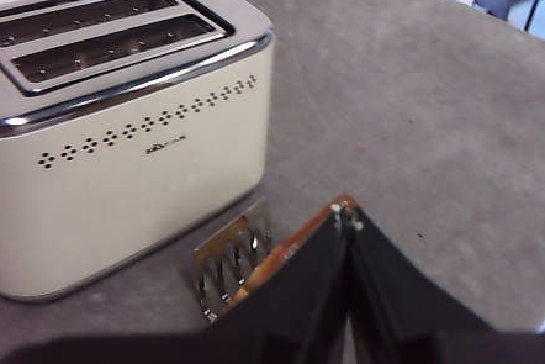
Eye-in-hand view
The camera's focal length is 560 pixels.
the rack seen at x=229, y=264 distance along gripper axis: 29.0cm
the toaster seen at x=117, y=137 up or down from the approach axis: down
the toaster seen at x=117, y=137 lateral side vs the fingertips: left
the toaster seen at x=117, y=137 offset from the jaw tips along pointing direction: 23.1cm
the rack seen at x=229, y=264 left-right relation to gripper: left
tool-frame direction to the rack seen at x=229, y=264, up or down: down
